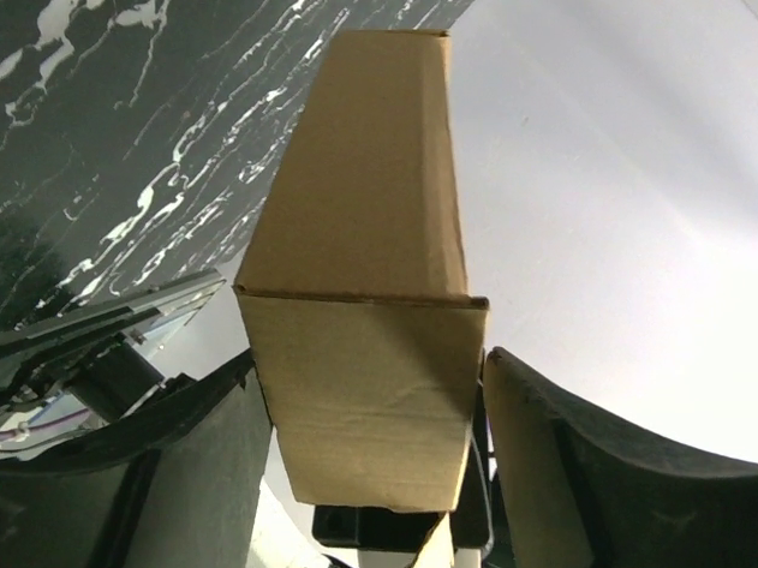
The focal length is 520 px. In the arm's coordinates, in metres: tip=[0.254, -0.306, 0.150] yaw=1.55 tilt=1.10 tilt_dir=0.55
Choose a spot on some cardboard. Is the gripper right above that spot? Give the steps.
Cardboard: pixel (363, 315)
Spot straight below the gripper: (7, 12)
Error right in the picture ≈ 0.013 m
Error up in the picture ≈ 0.042 m, ignoring height (the point only appears below the landing spot because of the viewpoint)
Picture right, in the arm's axes = (cos(yaw), sin(yaw)) = (cos(1.55), sin(1.55)) = (0.021, 1.000)
Picture up, in the arm's axes = (-sin(yaw), cos(yaw)) = (-1.000, 0.021)
Move = error right × picture right + error up × picture up = 0.013 × (0.021, 1.000) + 0.042 × (-1.000, 0.021) = (-0.042, 0.014) m
New position = tip + move = (0.254, -0.306) + (-0.042, 0.014) = (0.212, -0.292) m
Length of the move = √((-0.042)² + 0.014²) = 0.044 m
Lined up (within 0.02 m)? 0.044 ≥ 0.02, so no
